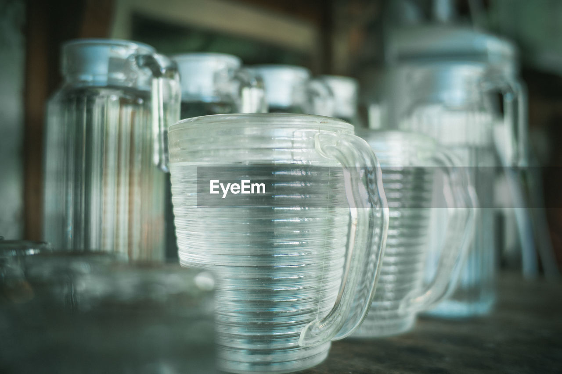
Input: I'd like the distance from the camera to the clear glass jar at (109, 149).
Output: 60.1 centimeters or so.
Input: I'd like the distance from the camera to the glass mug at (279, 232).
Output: 48.3 centimeters or so.
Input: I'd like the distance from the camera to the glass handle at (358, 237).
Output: 48.8 centimeters or so.
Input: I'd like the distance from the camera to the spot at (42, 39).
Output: 72.6 centimeters or so.
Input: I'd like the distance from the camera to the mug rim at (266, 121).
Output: 48.1 centimeters or so.
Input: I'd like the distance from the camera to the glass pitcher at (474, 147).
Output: 71.0 centimeters or so.
